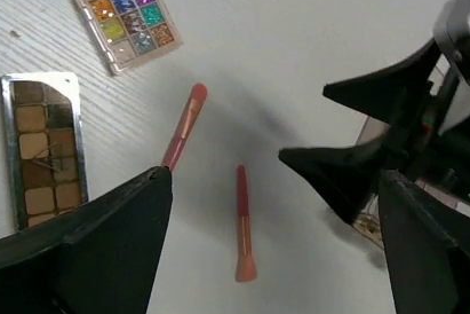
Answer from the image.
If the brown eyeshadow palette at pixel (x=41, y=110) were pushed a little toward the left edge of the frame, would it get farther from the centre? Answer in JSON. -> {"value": "yes"}
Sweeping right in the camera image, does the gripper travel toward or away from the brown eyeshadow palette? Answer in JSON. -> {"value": "away from"}
